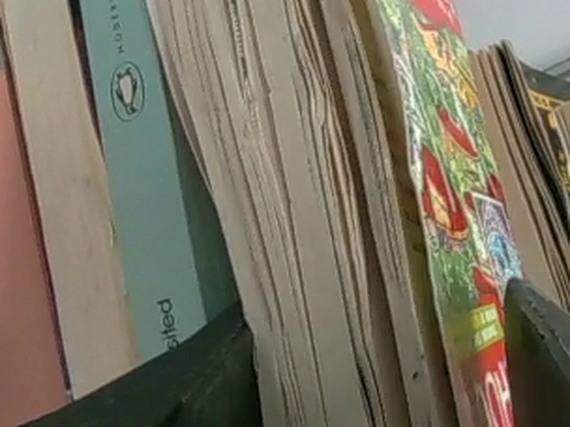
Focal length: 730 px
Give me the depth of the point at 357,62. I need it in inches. Roughly 4.9 inches
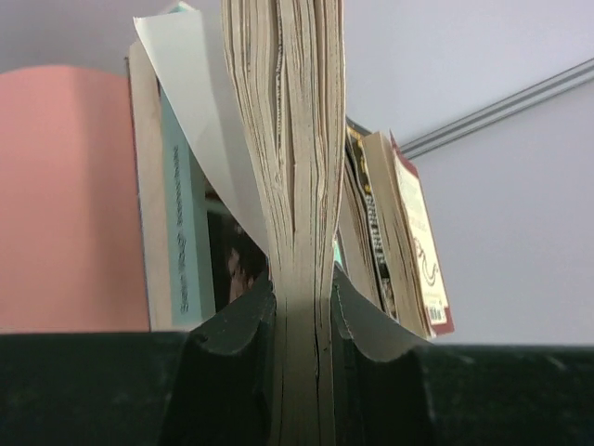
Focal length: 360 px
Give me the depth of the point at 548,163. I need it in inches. Roughly 26.7 inches
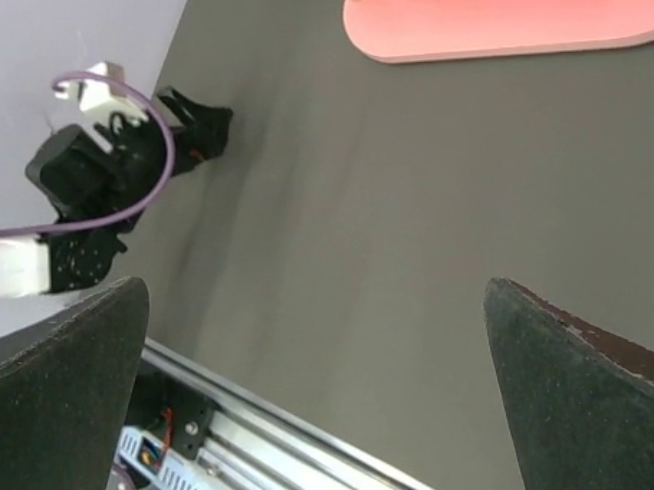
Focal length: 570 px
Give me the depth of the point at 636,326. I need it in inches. Roughly 16.2 inches
